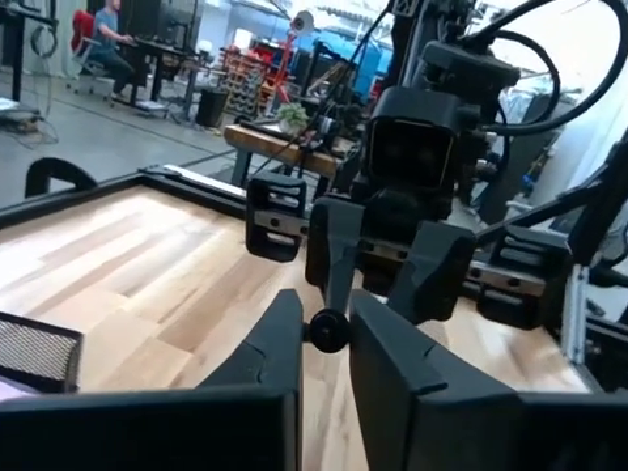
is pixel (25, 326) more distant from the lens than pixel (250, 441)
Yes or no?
Yes
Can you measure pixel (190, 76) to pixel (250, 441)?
~560 cm
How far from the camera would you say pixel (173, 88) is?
~525 cm
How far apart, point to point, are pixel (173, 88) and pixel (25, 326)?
~555 cm
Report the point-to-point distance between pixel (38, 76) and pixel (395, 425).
~607 cm
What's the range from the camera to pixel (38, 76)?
~482 cm
